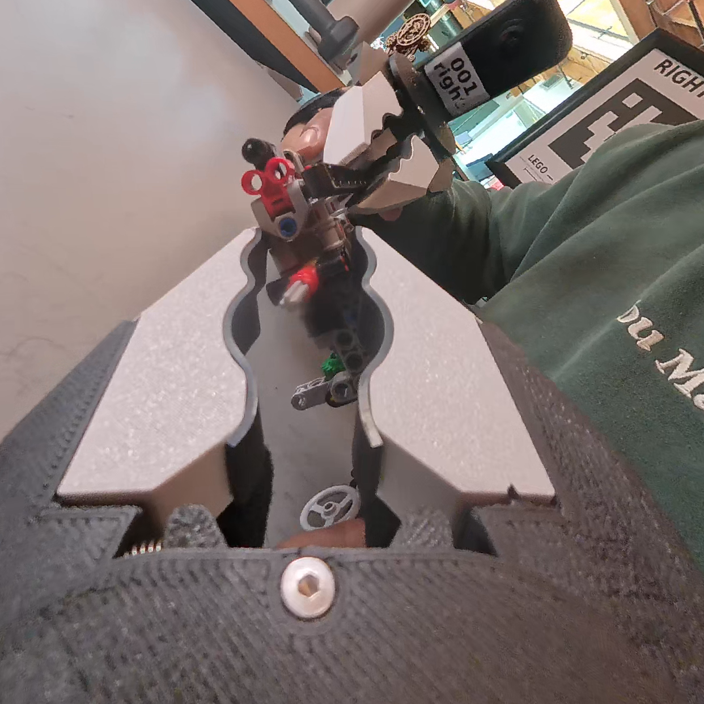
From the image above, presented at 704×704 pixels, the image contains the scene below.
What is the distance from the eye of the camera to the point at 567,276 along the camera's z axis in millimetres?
339

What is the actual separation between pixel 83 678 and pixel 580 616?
0.050 m

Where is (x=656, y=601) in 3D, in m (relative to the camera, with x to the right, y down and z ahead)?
(0.035, 0.027, 0.062)

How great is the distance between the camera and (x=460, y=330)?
0.314ft

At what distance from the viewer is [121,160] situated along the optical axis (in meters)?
0.226

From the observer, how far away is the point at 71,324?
0.512 ft

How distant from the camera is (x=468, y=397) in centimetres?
8.3

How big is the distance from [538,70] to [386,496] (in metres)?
0.267

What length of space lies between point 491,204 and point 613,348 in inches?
9.22

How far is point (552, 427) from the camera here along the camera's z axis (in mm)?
79

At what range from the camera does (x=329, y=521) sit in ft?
0.606

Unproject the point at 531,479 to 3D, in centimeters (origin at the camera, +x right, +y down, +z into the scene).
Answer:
(2.5, 1.7, 7.2)

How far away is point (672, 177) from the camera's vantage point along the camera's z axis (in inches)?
13.15

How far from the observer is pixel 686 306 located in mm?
271

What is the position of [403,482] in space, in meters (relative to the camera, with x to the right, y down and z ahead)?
(0.007, 0.019, 0.075)

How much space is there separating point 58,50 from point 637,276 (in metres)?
0.385
